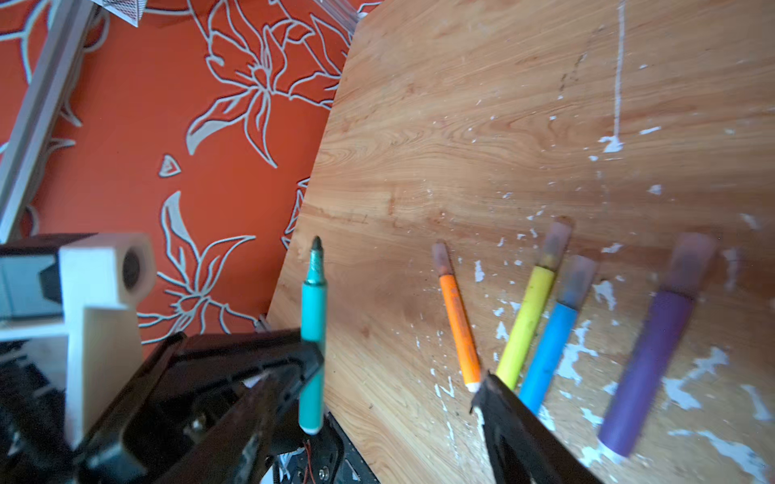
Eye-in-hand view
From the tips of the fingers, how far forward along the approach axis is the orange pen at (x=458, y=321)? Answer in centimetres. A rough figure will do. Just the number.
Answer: 13
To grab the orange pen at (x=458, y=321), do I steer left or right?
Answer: right
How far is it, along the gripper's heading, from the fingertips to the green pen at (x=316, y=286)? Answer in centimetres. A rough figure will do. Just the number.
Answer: 6
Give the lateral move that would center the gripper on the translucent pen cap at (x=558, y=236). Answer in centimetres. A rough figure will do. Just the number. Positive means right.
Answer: 15
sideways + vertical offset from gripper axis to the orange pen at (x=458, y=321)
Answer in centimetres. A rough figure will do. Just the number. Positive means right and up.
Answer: [8, -9]
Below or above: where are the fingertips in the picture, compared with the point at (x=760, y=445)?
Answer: above
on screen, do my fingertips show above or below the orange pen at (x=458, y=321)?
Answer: below
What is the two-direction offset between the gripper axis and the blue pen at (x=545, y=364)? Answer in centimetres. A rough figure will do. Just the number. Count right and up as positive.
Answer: [12, -8]
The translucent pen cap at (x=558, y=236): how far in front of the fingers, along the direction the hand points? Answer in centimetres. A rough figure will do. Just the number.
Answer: 13
